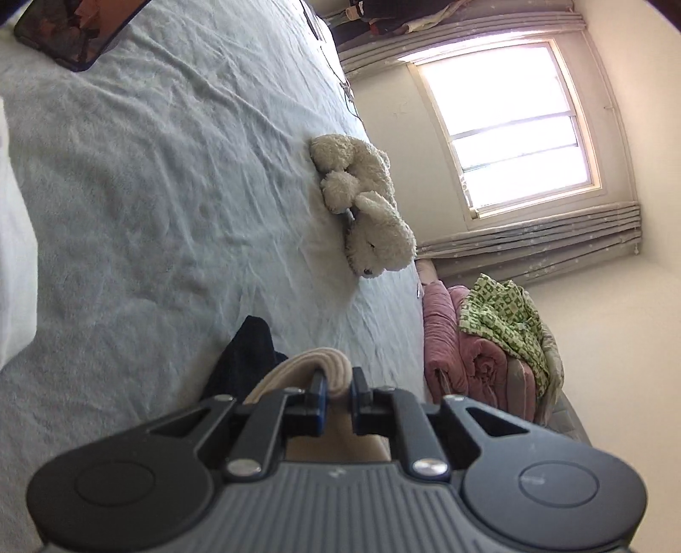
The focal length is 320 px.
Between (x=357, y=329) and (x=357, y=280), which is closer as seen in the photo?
(x=357, y=329)

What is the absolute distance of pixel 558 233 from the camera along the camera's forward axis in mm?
2031

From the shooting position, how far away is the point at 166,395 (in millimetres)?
143

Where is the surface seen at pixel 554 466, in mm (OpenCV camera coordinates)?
(48, 37, 50)

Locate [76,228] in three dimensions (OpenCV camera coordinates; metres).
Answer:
(-0.123, -0.034, 0.111)

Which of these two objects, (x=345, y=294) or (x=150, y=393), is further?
(x=345, y=294)

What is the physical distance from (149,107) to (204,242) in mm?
109

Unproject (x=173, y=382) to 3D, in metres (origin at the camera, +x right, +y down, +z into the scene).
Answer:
(-0.087, 0.044, 0.150)

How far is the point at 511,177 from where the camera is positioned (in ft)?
7.305

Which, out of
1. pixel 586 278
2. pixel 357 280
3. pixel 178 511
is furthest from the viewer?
pixel 586 278

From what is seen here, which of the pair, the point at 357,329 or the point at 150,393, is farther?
the point at 357,329

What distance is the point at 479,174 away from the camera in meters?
2.291

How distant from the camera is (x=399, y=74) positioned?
1.937m

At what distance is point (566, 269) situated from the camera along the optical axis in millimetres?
2180

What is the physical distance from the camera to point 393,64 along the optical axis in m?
1.846

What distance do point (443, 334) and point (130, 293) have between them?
1.101 meters

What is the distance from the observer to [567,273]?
2223 millimetres

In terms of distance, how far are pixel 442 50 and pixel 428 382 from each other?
2.299m

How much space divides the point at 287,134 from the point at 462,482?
438 millimetres

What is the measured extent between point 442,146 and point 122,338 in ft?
8.214

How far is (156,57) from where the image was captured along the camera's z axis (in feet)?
0.551

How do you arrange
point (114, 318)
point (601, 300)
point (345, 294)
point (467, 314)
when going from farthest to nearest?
point (601, 300) → point (467, 314) → point (345, 294) → point (114, 318)

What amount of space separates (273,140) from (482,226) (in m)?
2.353
